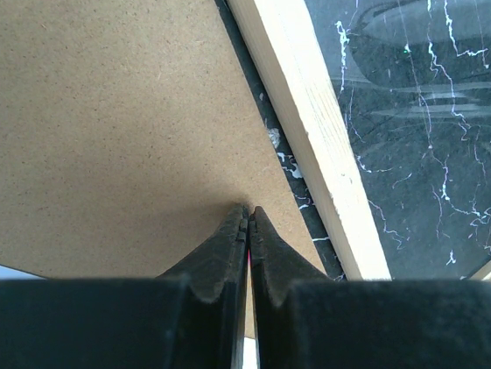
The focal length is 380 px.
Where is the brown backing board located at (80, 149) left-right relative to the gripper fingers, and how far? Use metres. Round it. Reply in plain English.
The lateral move that lines the hand up with the brown backing board located at (80, 149) is 0.05 m to the left.
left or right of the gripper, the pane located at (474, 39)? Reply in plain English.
Aligning the TCP with the pane located at (474, 39) requires a shift to the right.
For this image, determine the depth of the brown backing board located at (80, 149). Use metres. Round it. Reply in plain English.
The brown backing board located at (80, 149) lies at roughly 0.11 m from the camera.
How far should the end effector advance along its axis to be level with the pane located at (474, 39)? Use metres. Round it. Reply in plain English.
To be level with the pane located at (474, 39), the gripper must still advance 0.07 m.
